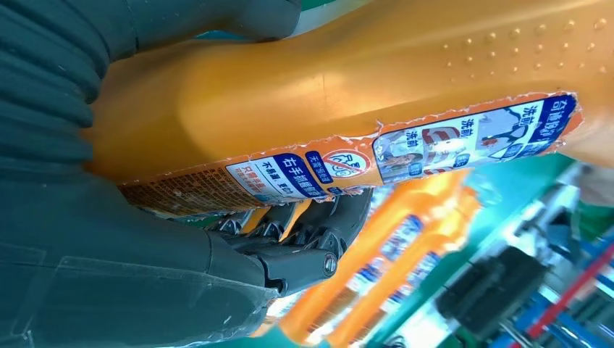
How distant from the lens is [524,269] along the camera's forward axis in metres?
0.860

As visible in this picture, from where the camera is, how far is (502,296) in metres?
0.812

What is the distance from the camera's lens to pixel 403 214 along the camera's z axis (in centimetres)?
31.7

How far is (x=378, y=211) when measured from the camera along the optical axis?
1.037 feet

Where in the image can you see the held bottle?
(347, 94)

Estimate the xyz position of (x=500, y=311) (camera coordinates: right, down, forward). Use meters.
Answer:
(0.510, 0.350, 0.808)

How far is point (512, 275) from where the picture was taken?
2.776ft

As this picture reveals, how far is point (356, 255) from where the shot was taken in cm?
31.4

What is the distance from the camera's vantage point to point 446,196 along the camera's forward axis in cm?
32.6

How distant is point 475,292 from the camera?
0.741m
